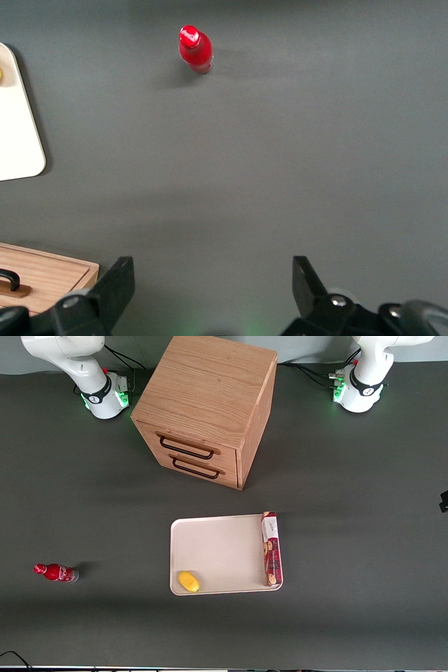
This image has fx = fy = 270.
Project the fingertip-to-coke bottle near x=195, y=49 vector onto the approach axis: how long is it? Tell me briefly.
Estimated 24.5 centimeters.

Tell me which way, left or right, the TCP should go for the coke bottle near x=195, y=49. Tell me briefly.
Confirmed: left.

